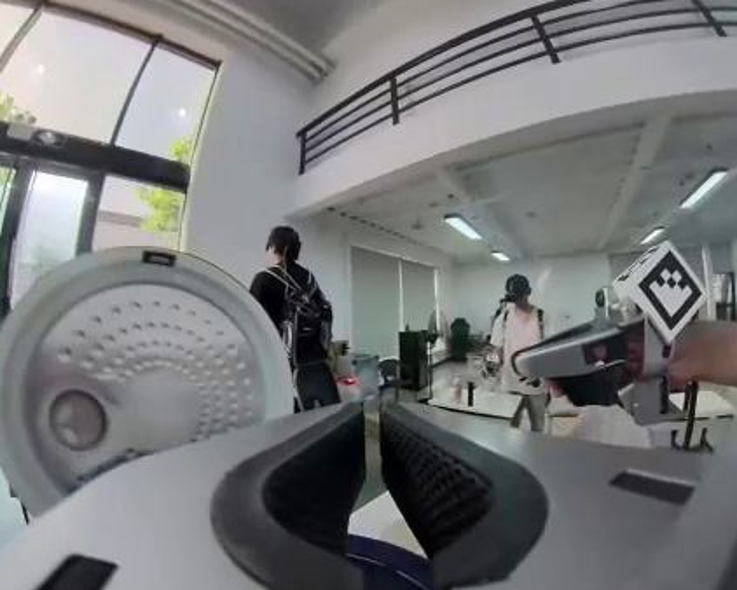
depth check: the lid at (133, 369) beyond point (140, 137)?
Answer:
No
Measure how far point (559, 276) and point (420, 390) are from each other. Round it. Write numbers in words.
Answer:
Three hundred sixty centimetres
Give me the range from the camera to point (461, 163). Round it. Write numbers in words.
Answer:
Two hundred thirty-two centimetres
